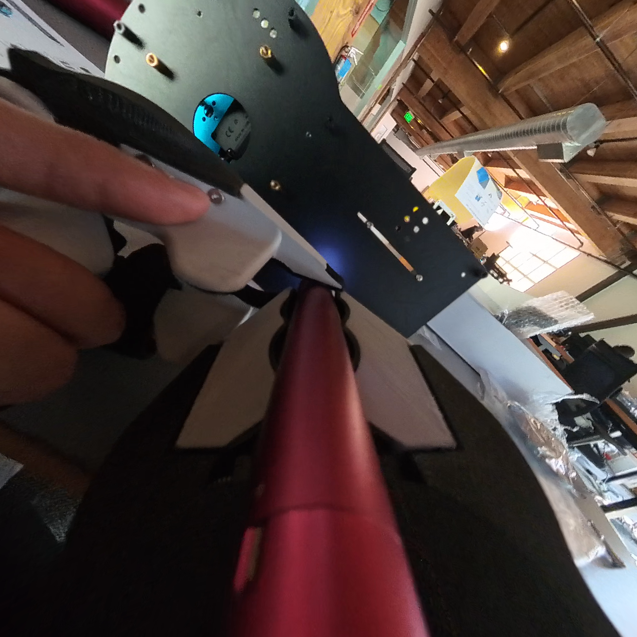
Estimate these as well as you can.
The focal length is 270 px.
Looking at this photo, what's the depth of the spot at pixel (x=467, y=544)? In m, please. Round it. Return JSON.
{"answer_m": 0.04}

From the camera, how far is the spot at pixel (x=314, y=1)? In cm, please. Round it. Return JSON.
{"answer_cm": 291}

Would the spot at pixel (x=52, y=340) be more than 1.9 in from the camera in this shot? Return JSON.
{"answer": true}

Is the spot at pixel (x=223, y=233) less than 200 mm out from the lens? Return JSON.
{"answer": true}

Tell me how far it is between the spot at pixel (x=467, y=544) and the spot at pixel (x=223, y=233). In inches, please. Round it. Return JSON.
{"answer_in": 4}

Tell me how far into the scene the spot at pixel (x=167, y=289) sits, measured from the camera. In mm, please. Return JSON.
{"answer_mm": 121}

